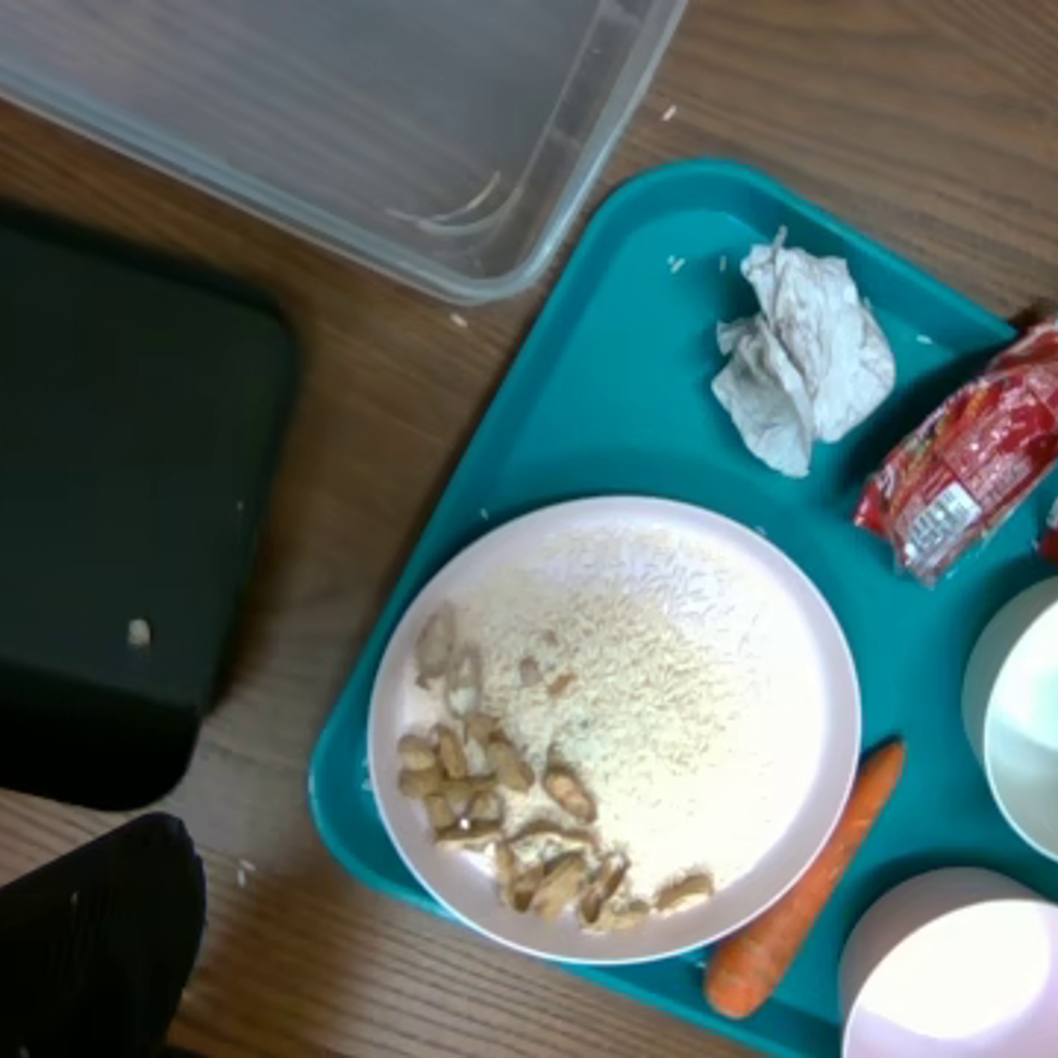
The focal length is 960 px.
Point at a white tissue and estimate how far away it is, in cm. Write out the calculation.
Pixel: (809, 377)
Opposite edges: (727, 410), (855, 289)
Apparent size = √((855 − 727)² + (410 − 289)²) = 176 px
Real size ≈ 6.1 cm
Distance from the camera = focal length × real size ÷ apparent size = 960 × 6.1 ÷ 176 = 33.3 cm
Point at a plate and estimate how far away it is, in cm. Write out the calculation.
Pixel: (677, 542)
Opposite edges: (368, 730), (859, 730)
Apparent size = 859 − 368 = 491 px
Real size ≈ 18.6 cm
Distance from the camera = focal length × real size ÷ apparent size = 960 × 18.6 ÷ 491 = 36.4 cm
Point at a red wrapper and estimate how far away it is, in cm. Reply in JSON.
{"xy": [1056, 392], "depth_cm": 35.4}
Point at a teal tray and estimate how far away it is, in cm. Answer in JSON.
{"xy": [606, 421], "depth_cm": 35.8}
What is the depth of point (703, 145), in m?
0.35
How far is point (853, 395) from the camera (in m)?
0.34
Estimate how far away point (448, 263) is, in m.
0.34
